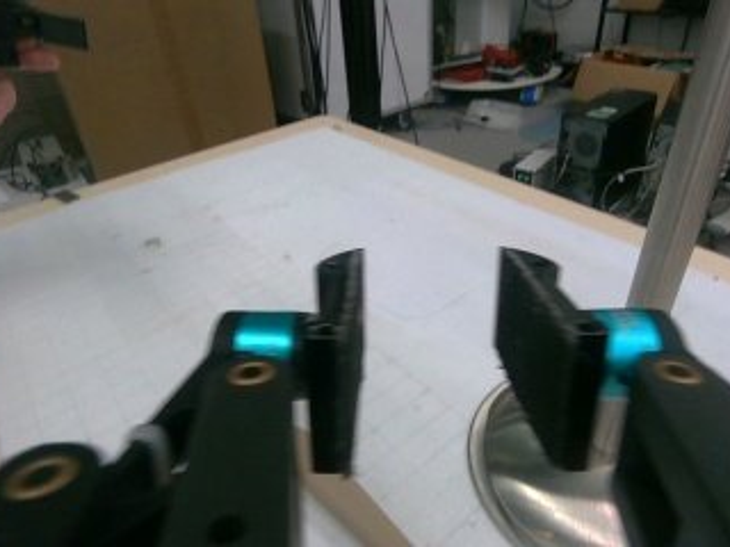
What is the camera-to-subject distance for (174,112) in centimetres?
196.5

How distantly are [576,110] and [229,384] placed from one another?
71.84 inches

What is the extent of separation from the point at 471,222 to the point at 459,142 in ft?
6.918

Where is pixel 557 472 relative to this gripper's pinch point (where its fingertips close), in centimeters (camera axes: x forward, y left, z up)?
(15.7, -9.4, -10.4)

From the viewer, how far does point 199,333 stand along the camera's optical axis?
404 mm

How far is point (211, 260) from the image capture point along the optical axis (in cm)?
49.5

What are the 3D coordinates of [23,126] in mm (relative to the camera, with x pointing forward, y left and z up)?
(2150, 1457, 631)

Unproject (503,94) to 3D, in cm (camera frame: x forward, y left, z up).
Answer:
(293.8, -82.8, 107.5)

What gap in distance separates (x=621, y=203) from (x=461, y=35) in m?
1.926

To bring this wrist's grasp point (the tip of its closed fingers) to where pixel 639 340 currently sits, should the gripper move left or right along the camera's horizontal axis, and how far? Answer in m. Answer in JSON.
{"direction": "right", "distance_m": 0.031}

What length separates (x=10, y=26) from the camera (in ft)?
1.274

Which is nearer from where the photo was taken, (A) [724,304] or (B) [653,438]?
(B) [653,438]

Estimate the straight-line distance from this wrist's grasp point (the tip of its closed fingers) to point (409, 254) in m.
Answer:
0.365

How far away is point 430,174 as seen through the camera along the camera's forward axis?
0.623m

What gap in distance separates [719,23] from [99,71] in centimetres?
204.0

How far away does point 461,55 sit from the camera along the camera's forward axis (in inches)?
119.04

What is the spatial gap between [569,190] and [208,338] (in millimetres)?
1634

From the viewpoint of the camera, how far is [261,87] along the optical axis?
6.899ft

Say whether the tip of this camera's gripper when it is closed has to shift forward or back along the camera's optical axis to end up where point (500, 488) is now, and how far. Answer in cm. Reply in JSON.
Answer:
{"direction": "forward", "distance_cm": 15.6}

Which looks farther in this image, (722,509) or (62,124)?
(62,124)

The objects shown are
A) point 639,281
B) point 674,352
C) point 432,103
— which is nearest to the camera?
point 674,352

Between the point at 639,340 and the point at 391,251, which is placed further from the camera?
the point at 391,251

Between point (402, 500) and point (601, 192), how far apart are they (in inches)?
65.92

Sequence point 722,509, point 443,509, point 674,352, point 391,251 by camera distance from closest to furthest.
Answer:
point 722,509, point 674,352, point 443,509, point 391,251

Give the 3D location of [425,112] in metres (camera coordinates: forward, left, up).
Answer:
(2.919, -0.359, 0.952)

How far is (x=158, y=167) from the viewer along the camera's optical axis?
2.402 feet

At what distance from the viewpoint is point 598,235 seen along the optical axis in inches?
18.71
